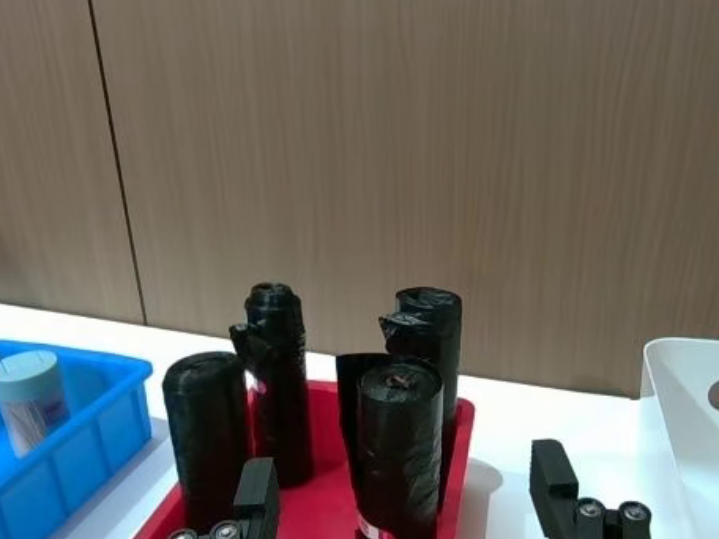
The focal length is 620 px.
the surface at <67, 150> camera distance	729 mm
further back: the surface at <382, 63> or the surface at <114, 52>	the surface at <114, 52>
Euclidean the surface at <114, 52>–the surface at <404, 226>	357 mm
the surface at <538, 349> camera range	609 mm
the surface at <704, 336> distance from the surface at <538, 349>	150 mm
